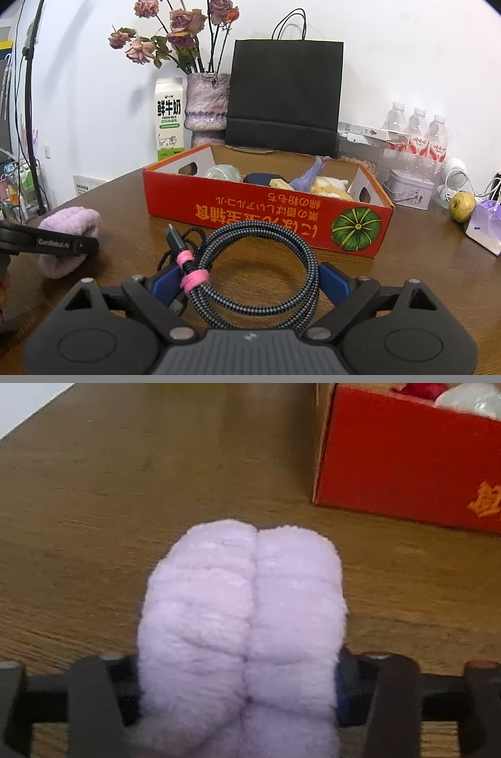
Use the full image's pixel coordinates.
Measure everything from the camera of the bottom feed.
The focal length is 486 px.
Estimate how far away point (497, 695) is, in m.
0.081
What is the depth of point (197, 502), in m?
0.262
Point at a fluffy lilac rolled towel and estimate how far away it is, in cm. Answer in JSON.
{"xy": [243, 635], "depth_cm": 11.2}
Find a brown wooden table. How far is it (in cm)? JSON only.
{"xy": [94, 472], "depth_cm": 27.8}
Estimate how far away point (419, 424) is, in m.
0.227
